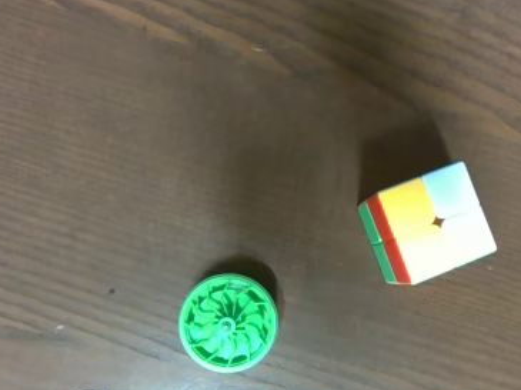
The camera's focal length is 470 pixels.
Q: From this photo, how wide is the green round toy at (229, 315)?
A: 2.0 inches.
